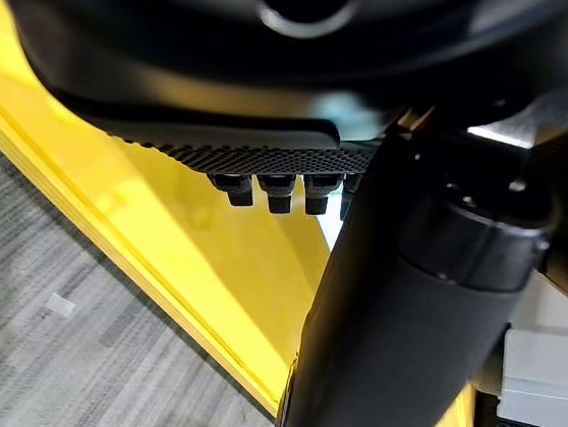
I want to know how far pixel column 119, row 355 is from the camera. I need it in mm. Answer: 550 mm
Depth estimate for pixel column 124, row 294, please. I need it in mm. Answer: 560 mm
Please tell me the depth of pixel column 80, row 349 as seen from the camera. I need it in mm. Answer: 503 mm
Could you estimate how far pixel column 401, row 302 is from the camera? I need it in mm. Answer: 47 mm
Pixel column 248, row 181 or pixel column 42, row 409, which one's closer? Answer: Pixel column 248, row 181
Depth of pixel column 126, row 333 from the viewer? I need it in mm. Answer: 561 mm
